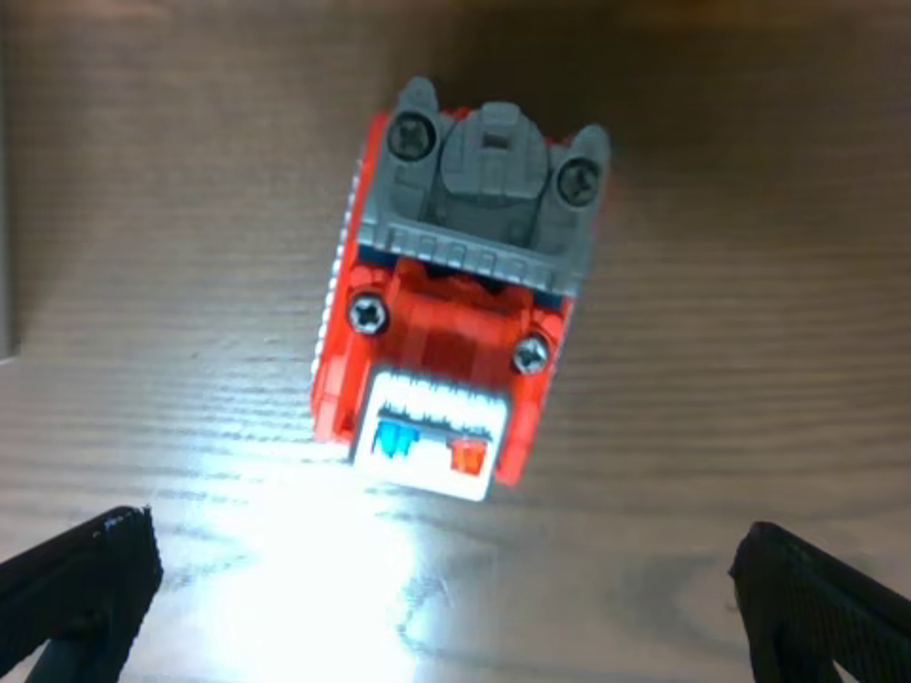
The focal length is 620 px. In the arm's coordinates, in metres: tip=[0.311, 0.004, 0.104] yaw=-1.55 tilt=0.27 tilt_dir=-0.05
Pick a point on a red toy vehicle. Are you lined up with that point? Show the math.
Red toy vehicle: pixel (460, 268)
Spot straight below the gripper: (437, 479)
Gap right in the image ~ 0.005 m
Gap up in the image ~ 0.043 m
Image right, in the arm's axes = (cos(yaw), sin(yaw)) = (cos(-1.55), sin(-1.55)) = (0.021, -1.000)
Image up, in the arm's axes = (-sin(yaw), cos(yaw)) = (1.000, 0.021)
Move = gap right * image right + gap up * image up = 0.005 * (0.021, -1.000) + 0.043 * (1.000, 0.021) = (0.043, -0.004) m
Target = tip + move = (0.311, 0.004) + (0.043, -0.004) = (0.354, 0.000) m
Length of the move = sqrt(0.043**2 + (-0.004)**2) = 0.043 m
Lined up (within 0.02 m)? 0.043 >= 0.02, so no
